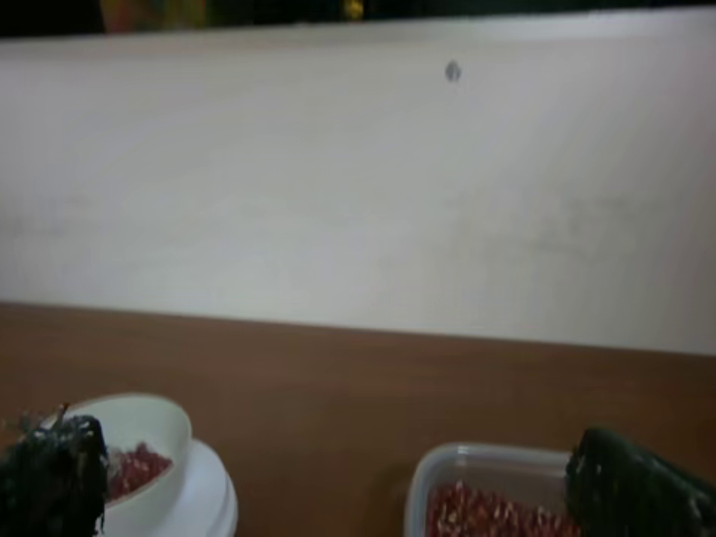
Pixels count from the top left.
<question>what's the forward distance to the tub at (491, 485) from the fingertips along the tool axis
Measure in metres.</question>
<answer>~0.171 meters</answer>
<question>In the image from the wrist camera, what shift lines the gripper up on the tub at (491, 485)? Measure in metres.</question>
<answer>right by 0.101 meters and down by 0.206 meters</answer>
